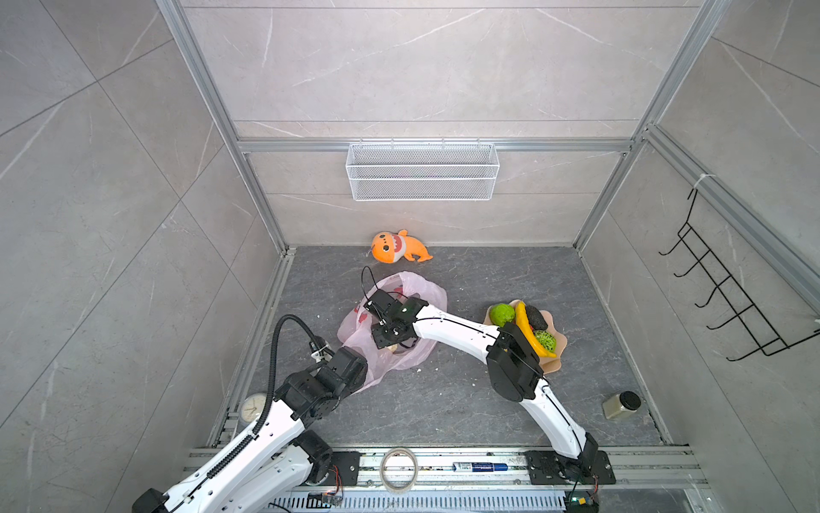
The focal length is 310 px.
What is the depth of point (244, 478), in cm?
45.5
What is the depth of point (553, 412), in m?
0.610
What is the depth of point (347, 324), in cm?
91.2
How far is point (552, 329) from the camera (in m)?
0.944
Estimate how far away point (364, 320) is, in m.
0.854
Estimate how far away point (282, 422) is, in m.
0.487
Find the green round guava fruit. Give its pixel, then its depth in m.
(499, 313), 0.924 m
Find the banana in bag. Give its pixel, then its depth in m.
(521, 308), 0.945 m
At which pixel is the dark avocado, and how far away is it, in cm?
(537, 322), 93.2 cm
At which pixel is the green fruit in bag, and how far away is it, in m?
(545, 338), 0.885 m
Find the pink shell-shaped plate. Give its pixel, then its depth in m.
(549, 365), 0.887 m
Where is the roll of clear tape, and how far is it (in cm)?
(398, 449), 76.1 cm
